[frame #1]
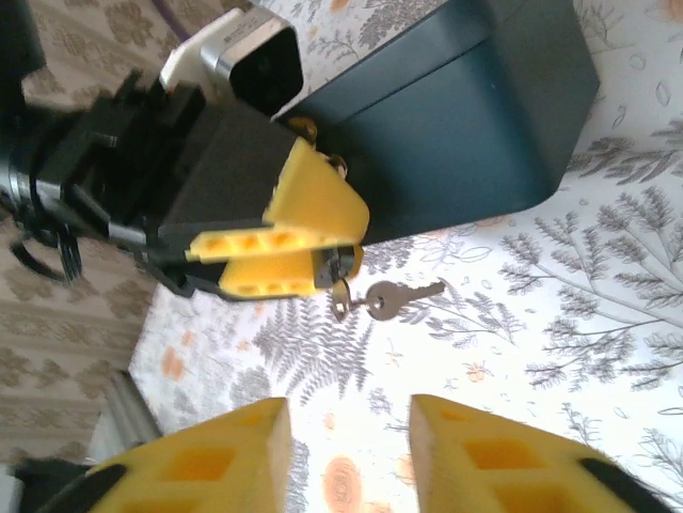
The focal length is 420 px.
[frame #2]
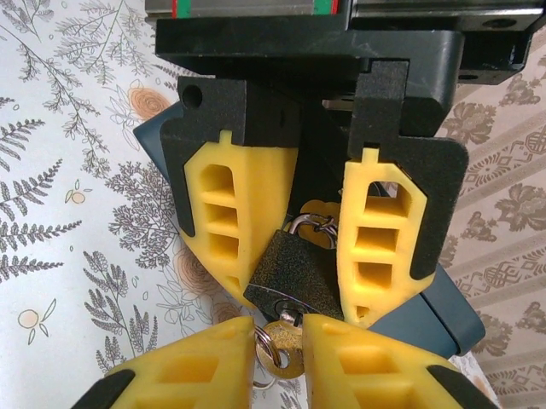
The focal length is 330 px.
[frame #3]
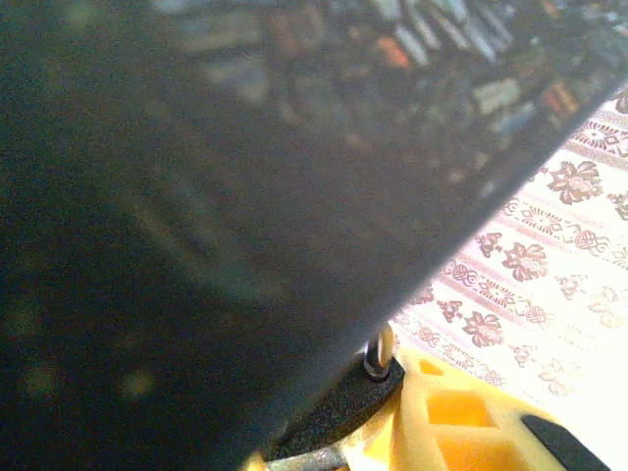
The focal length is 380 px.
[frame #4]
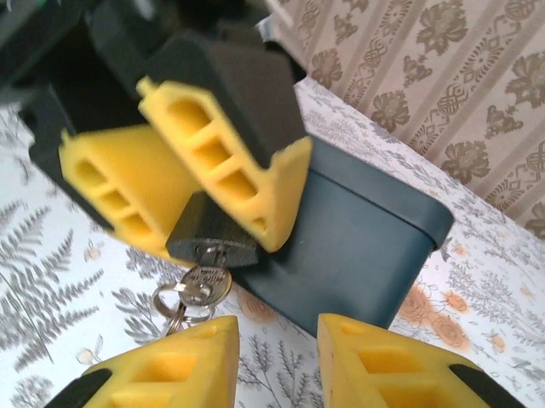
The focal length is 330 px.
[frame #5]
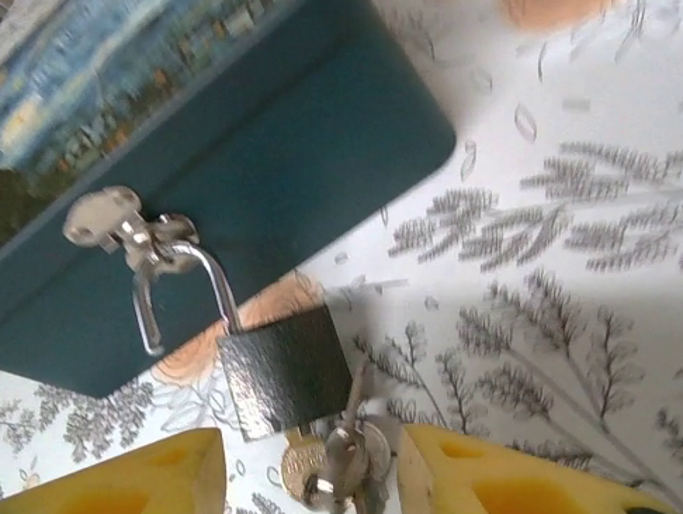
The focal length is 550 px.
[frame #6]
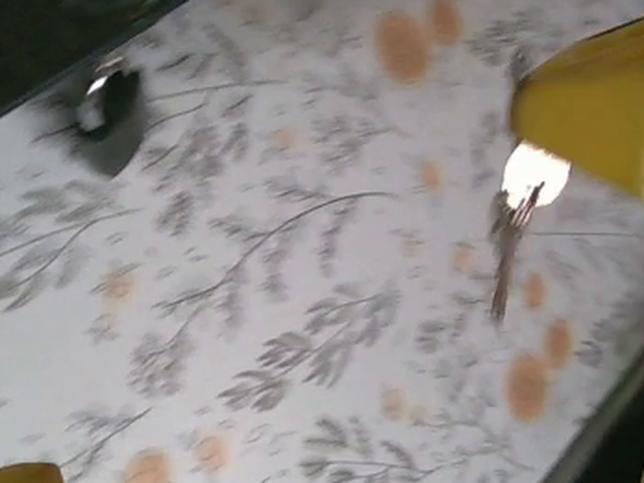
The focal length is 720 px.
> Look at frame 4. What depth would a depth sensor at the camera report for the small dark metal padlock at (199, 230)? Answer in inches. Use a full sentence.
The small dark metal padlock at (199, 230) has a depth from the camera of 4.4in.
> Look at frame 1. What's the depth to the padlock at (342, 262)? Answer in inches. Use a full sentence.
Seen from the camera, the padlock at (342, 262) lies at a depth of 6.3in.
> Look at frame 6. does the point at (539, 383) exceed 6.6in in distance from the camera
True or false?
True.
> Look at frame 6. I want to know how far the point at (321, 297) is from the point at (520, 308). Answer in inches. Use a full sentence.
The distance from the point at (321, 297) to the point at (520, 308) is 5.8in.
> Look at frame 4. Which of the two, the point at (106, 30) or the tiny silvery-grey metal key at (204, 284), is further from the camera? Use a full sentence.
Depth comparison of the point at (106, 30) and the tiny silvery-grey metal key at (204, 284): the farther is the tiny silvery-grey metal key at (204, 284).
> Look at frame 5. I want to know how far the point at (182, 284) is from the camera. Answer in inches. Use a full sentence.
The z-distance from the camera to the point at (182, 284) is 6.7in.
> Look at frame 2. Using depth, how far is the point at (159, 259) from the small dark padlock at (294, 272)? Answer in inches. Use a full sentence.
A straight line from the point at (159, 259) to the small dark padlock at (294, 272) would be 5.5in long.
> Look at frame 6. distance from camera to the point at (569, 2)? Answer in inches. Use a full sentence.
The camera's distance to the point at (569, 2) comes out to 18.7in.
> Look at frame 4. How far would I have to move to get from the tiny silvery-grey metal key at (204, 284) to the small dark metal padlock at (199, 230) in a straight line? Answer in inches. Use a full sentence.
The actual distance between the tiny silvery-grey metal key at (204, 284) and the small dark metal padlock at (199, 230) is close to 0.7in.
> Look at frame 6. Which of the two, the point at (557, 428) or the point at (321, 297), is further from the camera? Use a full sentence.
As for the point at (557, 428) and the point at (321, 297), the farther away is the point at (557, 428).
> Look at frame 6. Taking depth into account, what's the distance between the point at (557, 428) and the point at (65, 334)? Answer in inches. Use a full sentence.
From the point at (557, 428) to the point at (65, 334) it is 11.8in.
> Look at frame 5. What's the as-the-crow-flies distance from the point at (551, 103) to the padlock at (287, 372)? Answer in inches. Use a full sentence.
Going straight from the point at (551, 103) to the padlock at (287, 372) covers 4.1in.
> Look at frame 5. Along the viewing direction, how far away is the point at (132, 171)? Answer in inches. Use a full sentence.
Measured from the camera, the point at (132, 171) is 5.1in away.
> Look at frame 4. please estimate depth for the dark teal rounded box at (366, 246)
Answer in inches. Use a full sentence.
The camera is separated from the dark teal rounded box at (366, 246) by 5.3in.
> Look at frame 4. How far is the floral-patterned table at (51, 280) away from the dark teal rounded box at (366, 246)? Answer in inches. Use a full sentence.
The straight-line distance between the floral-patterned table at (51, 280) and the dark teal rounded box at (366, 246) is 8.1in.
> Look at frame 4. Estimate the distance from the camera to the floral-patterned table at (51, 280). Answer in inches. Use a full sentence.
The floral-patterned table at (51, 280) is at a depth of 8.6in.
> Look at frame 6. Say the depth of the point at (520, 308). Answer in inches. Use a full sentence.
From the lens, the point at (520, 308) is about 16.3in away.
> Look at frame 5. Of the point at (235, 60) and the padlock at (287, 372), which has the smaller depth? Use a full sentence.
Comparing the point at (235, 60) and the padlock at (287, 372), the smaller distance from the camera belongs to the point at (235, 60).
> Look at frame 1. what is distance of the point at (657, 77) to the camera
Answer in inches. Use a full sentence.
Along the camera's viewing axis, the point at (657, 77) is 7.8in out.
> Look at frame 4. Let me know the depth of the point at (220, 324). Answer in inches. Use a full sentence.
The point at (220, 324) sits 3.3in from the camera.
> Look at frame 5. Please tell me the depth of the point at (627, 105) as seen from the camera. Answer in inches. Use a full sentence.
From where the picture was taken, the point at (627, 105) is about 5.7in away.
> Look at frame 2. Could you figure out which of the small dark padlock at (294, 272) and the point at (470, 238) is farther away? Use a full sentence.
For the small dark padlock at (294, 272) versus the point at (470, 238), the deeper object is the point at (470, 238).
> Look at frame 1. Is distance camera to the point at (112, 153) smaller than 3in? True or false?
False.
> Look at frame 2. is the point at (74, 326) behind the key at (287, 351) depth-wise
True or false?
True.
